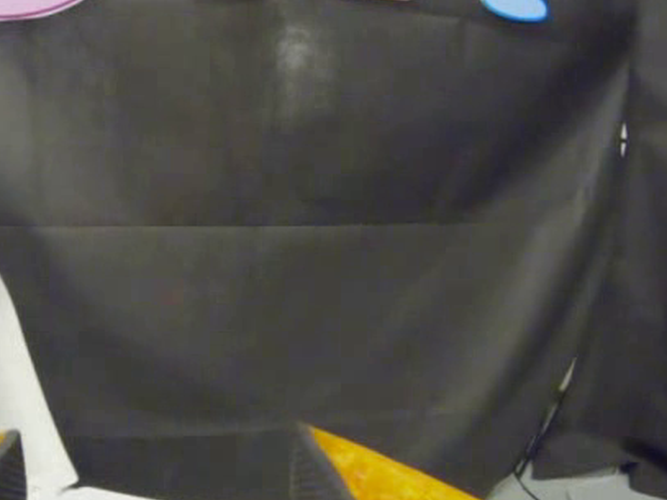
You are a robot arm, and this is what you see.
- From this vantage point, how far off is the spot at (22,112) in inches?
- Depth: 22.8 inches.
- What's the depth to the spot at (164,240) in inches?
- 27.4 inches from the camera.
- More than 22 inches between the camera and the pale floor at (584,492)?
- yes
- I want to know how far the spot at (513,350) is from the black cloth wall at (256,246). I need it in inches.
- 21.7 inches or so.
- Is the black cloth wall at (256,246) less than 56 inches away from where the picture was taken?
- yes
